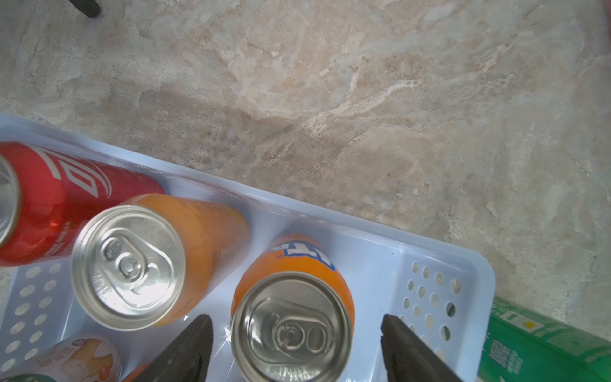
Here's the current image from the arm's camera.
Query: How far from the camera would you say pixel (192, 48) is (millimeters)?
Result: Approx. 227 mm.
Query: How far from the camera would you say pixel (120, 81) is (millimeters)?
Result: Approx. 229 mm.
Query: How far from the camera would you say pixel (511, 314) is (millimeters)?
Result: Approx. 157 mm.
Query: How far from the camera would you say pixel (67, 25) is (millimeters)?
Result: Approx. 233 mm.
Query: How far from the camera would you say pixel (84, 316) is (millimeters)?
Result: Approx. 217 mm.
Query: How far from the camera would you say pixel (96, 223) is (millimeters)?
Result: Approx. 102 mm.
